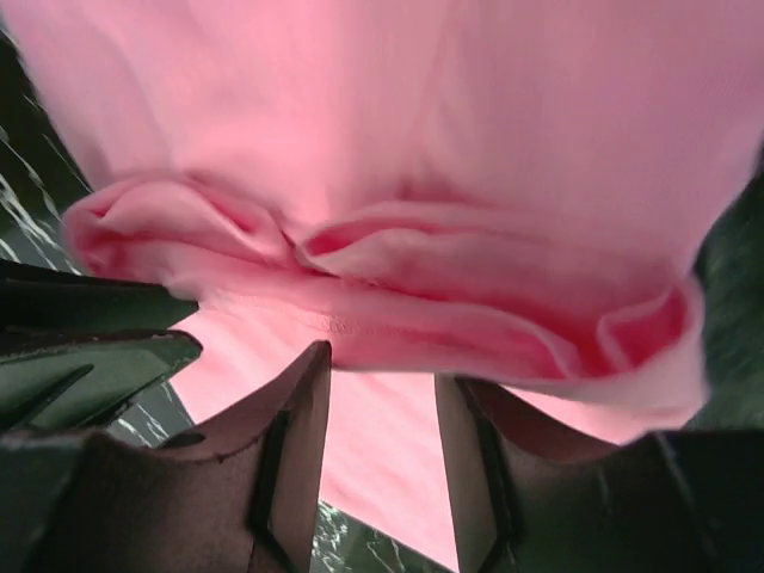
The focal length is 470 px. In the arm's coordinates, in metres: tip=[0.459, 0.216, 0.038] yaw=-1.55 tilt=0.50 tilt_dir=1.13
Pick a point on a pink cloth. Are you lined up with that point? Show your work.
Pink cloth: pixel (479, 188)
Spot straight below the gripper: (381, 352)
Offset right in the image ≈ 0.022 m
Offset up in the image ≈ 0.056 m
Image right, in the arm's axes = (cos(yaw), sin(yaw)) = (cos(-1.55), sin(-1.55)) = (0.021, -1.000)
Image up, in the arm's axes = (-sin(yaw), cos(yaw)) = (1.000, 0.021)
Move = offset right × image right + offset up × image up = 0.022 × (0.021, -1.000) + 0.056 × (1.000, 0.021) = (0.056, -0.021) m
Target = tip + move = (0.459, 0.216) + (0.056, -0.021) = (0.515, 0.195) m
Length of the move = √(0.056² + (-0.021)²) = 0.060 m
Lined up (within 0.02 m)? 0.060 ≥ 0.02, so no
